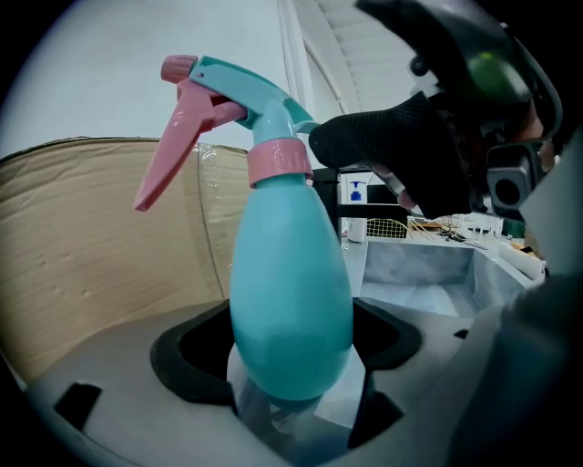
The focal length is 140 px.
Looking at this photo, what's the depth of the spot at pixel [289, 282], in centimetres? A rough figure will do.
roughly 6 cm
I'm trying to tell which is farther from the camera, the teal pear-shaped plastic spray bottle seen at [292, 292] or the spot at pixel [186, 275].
the spot at pixel [186, 275]
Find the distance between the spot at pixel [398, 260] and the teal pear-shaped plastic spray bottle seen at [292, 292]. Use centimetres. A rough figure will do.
roughly 45 cm
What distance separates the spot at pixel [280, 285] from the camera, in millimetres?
roughly 59 mm
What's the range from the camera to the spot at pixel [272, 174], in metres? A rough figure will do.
roughly 0.07 m
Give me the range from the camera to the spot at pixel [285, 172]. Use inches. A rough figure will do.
roughly 3 in
